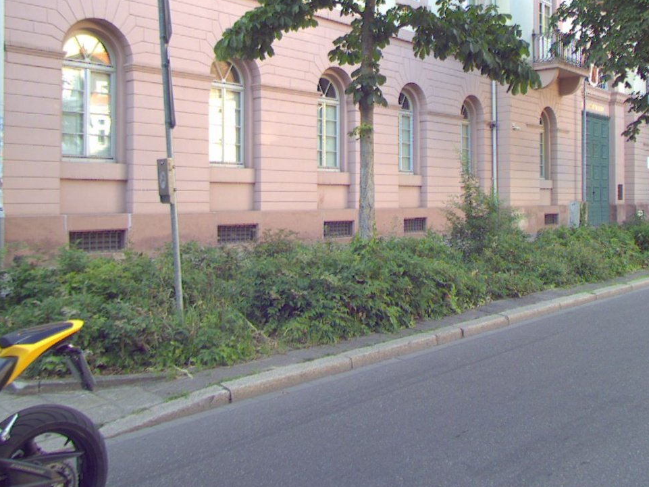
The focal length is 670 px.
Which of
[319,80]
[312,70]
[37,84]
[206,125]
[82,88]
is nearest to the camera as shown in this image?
[37,84]

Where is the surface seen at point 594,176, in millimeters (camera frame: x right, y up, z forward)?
(11105, 2635, 27323)

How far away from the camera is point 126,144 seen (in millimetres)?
12292

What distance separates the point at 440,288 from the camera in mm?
8524

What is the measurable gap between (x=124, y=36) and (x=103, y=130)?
170cm

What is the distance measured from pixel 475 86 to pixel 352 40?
12.2 m

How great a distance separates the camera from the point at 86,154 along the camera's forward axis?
11987 mm

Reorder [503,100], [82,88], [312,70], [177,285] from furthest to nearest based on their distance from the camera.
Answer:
1. [503,100]
2. [312,70]
3. [82,88]
4. [177,285]

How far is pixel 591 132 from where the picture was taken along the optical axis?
26.8 m

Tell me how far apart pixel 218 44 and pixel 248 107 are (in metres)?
6.46

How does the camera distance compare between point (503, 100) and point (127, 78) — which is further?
point (503, 100)

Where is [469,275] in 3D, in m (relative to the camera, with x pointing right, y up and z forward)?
(2.12, -0.45, 9.90)

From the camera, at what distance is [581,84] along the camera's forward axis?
905 inches

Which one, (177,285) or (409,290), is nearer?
(177,285)

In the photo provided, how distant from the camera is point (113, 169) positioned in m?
12.1

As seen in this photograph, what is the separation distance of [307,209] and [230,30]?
747cm

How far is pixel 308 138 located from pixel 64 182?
5.74m

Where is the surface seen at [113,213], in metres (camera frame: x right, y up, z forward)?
(-3.73, 0.51, 11.91)

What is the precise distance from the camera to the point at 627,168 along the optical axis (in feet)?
95.1

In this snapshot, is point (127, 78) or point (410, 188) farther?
point (410, 188)

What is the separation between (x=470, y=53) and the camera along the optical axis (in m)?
8.31

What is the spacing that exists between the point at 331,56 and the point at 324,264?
2.91 meters

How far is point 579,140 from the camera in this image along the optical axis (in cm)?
2442
